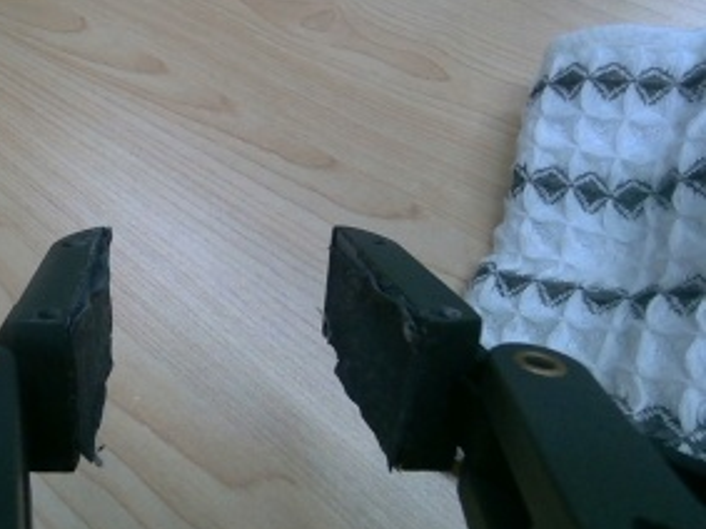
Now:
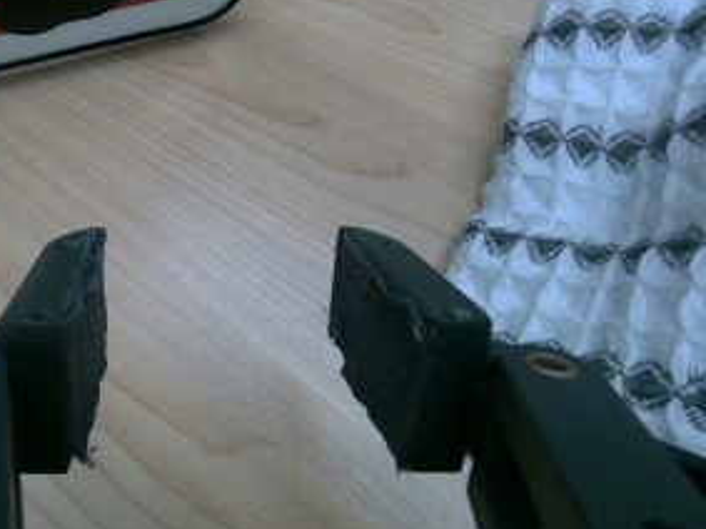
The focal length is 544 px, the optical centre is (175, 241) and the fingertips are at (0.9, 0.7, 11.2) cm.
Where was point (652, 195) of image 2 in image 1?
[659, 242]
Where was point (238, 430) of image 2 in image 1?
[254, 465]
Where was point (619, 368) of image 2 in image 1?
[629, 412]
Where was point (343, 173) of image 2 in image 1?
[357, 214]
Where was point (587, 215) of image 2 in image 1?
[596, 260]
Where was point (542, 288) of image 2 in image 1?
[552, 331]
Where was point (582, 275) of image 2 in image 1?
[592, 319]
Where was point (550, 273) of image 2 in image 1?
[560, 316]
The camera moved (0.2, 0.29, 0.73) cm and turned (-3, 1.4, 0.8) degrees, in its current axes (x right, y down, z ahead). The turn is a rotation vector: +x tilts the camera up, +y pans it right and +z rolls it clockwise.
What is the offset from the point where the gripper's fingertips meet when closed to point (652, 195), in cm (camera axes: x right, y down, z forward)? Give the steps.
In image 1: (659, 242)
Lens distortion: small
Corrected for the turn = (659, 242) rotated by (3, -1.4, -0.8) degrees = (636, 207)
Disparity in x = 636 − 652 = -16 px
Pixels from centre = 636 − 175 = 461 px
Depth = (focal length × move right − pixels from centre × move ahead) / disparity = (544 × 0.2 − 461 × 0.73) / (-16) = (108.8 − 336.53) / (-16) = -227.73 / (-16) = 14.2 cm
Right of the camera = (x − centre x) × depth / focal length = (652 − 175) × 14.2 / 544 = 12.5 cm
Down from the camera = (y − centre y) × depth / focal length = (195 − 241) × 14.2 / 544 = -1.2 cm
Offset = (right, down, depth) − fingertips = (12.5, -1.2, 14.2) − (0.9, 0.7, 11.2) = (11.6, -1.9, 3.0) cm
Between the fingers? no
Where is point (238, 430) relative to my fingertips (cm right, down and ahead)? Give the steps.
In image 1: (254, 465)
Lens distortion: small
Corrected for the turn = (254, 465) rotated by (3, -1.4, -0.8) degrees = (242, 431)
Disparity in x = 242 − 238 = 4 px, too small to triangulate
Depth ≈ 15.2 cm
Right of the camera = (x − centre x) × depth / focal length = (238 − 175) × 15.2 / 544 = 1.8 cm
Down from the camera = (y − centre y) × depth / focal length = (430 − 241) × 15.2 / 544 = 5.3 cm
Offset = (right, down, depth) − fingertips = (1.8, 5.3, 15.2) − (0.9, 0.7, 11.2) = (0.9, 4.6, 4.0) cm
Between the fingers? no
